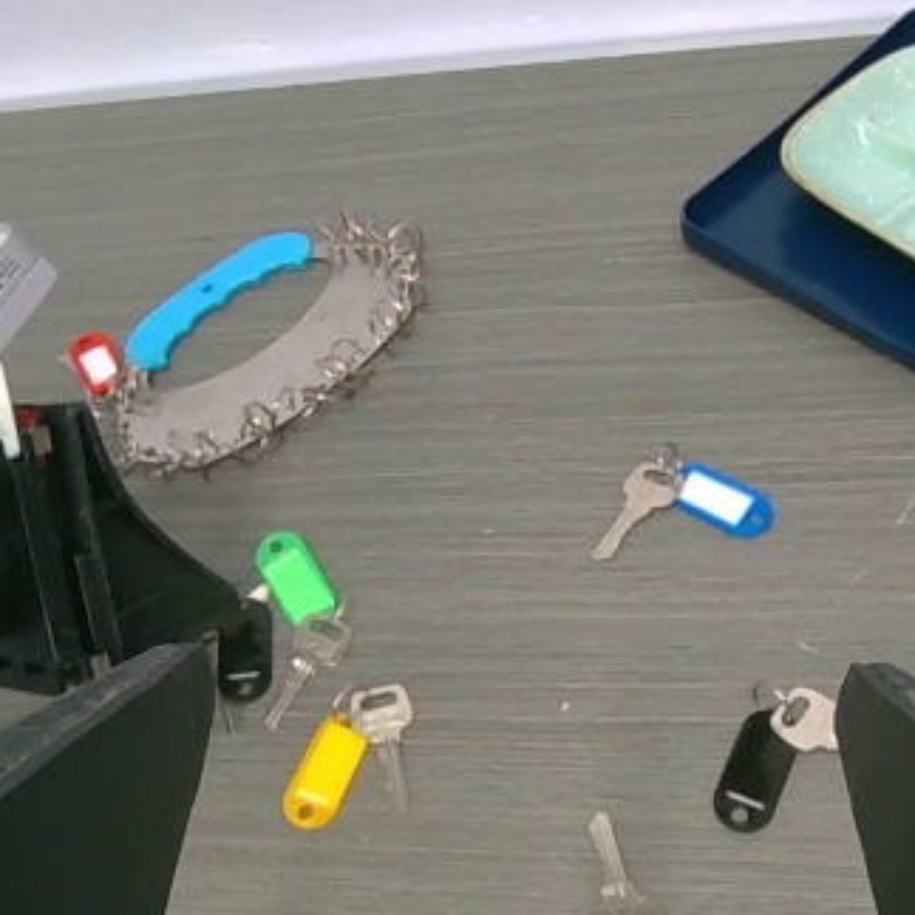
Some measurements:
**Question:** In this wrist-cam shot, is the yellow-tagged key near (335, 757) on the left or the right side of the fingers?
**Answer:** Confirmed: left.

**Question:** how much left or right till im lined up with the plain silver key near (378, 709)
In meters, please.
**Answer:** My estimate is 0.061m to the left.

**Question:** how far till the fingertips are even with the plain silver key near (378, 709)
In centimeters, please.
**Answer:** It's 15.3cm.

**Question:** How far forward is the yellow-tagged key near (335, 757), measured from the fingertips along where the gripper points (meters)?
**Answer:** Around 0.134m forward.

